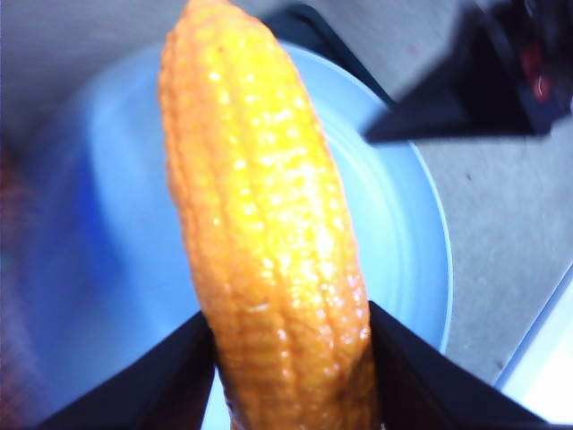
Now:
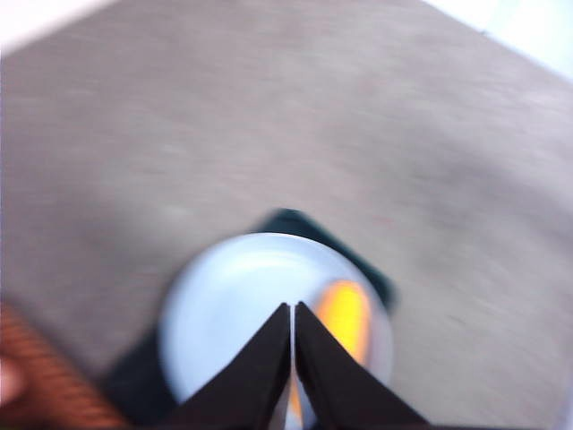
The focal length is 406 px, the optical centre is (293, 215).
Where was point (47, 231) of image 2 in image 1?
out of view
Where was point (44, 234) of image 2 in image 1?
out of view
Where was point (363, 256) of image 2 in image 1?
[377, 80]
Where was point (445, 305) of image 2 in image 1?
[459, 155]
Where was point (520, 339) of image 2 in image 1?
[531, 206]
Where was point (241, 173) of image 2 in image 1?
out of view
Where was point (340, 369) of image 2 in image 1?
on the gripper
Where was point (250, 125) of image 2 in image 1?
out of view
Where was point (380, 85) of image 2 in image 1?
out of view
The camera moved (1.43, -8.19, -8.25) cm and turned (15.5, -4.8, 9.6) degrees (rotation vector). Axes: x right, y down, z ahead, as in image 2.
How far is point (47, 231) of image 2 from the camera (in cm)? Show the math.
In image 1: out of view, so can't triangulate
Depth by eye: about 43.5 cm
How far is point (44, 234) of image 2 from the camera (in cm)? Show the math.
In image 1: out of view, so can't triangulate
Depth by eye: about 43.4 cm
